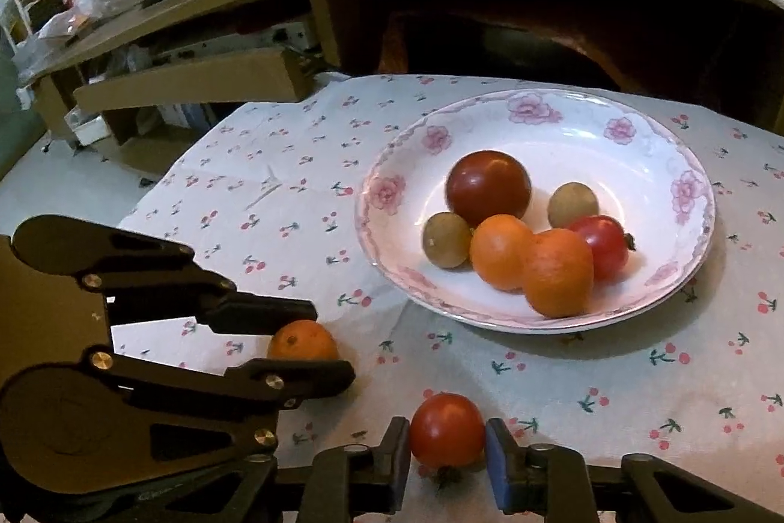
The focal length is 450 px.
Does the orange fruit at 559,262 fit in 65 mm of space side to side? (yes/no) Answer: yes
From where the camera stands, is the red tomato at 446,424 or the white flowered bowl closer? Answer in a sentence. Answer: The red tomato is in front.
